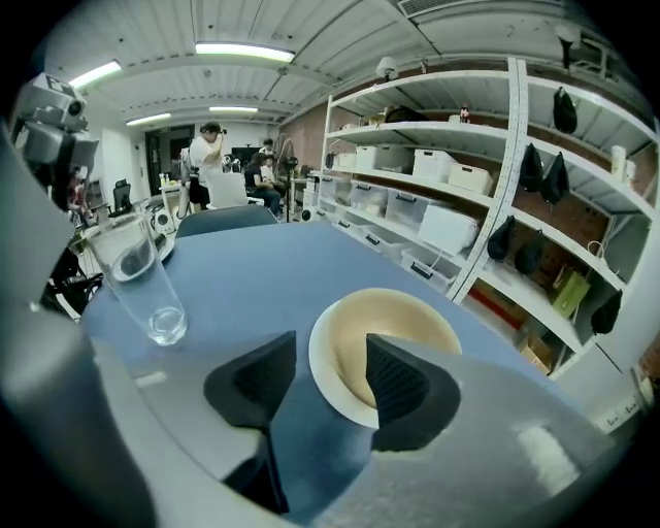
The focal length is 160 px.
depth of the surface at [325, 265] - 28.4 cm
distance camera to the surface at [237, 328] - 15.2 cm
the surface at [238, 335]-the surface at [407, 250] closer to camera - The surface at [238, 335]
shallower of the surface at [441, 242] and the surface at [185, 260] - The surface at [185, 260]
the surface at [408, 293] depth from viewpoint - 24.0 cm
